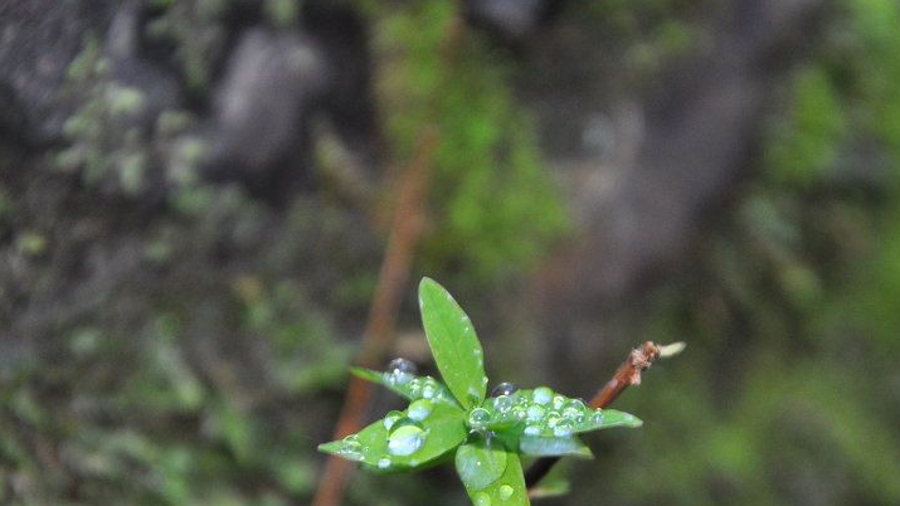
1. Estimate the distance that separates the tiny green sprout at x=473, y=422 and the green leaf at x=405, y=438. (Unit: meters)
0.009 meters
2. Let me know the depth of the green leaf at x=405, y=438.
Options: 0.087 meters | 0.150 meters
0.150 meters
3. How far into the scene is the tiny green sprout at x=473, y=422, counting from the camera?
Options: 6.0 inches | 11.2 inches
6.0 inches
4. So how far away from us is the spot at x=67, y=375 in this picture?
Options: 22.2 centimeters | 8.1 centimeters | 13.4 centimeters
22.2 centimeters
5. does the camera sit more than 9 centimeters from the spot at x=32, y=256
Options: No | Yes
Yes
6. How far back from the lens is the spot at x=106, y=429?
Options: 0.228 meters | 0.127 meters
0.228 meters
